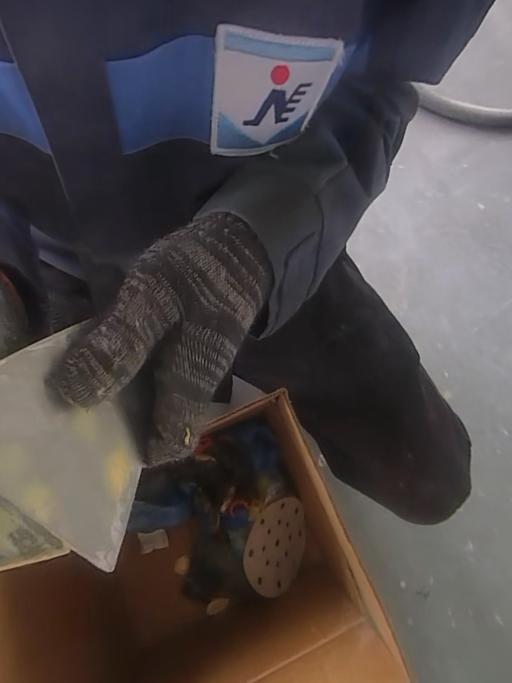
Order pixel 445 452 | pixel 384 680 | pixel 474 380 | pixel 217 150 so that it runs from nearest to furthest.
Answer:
pixel 217 150
pixel 384 680
pixel 445 452
pixel 474 380

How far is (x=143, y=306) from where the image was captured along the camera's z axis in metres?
0.165

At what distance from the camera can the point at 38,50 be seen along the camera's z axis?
0.153 m

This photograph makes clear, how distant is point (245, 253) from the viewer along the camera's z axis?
0.596ft

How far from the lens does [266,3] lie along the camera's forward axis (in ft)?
0.557

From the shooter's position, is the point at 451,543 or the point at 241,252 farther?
the point at 451,543

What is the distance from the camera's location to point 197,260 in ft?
0.566

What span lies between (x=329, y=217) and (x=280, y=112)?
64 millimetres

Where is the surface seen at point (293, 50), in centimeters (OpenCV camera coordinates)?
(1.9, -14.3, 18.6)

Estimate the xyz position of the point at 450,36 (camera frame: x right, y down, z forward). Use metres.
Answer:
(0.117, -0.183, 0.226)

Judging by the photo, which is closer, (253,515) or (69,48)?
(69,48)

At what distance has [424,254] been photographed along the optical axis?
818 millimetres

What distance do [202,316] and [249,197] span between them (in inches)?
2.81

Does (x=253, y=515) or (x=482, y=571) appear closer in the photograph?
(x=253, y=515)

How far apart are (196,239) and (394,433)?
33.2 centimetres

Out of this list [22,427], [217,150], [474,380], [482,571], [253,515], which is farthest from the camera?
[474,380]

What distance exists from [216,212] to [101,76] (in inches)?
2.98

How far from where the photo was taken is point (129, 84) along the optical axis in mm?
179

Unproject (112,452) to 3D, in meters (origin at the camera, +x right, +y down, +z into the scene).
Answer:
(-0.064, 0.049, 0.168)

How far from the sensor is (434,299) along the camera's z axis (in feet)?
2.630

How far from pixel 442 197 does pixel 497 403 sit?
1.521 feet

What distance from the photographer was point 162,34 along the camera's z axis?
16.8 centimetres

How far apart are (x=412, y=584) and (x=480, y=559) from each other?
12.8 cm
